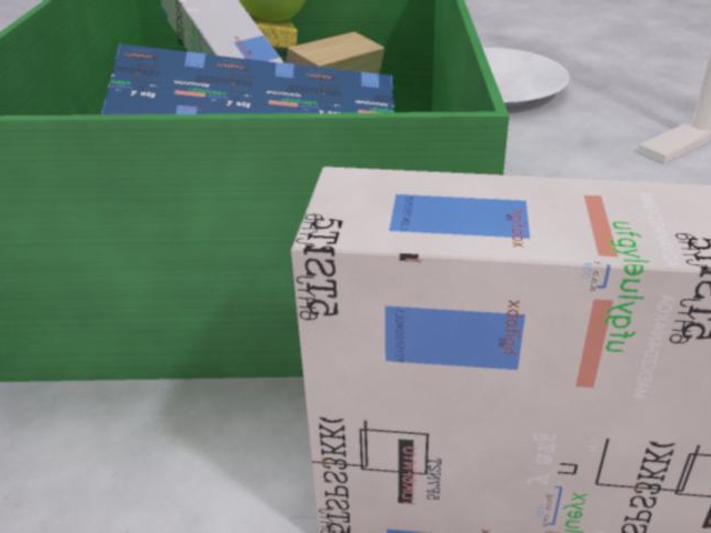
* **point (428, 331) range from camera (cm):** 25.9
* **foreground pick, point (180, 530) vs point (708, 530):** point (708, 530)
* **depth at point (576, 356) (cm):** 25.6
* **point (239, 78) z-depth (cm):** 42.0
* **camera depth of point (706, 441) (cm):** 27.2
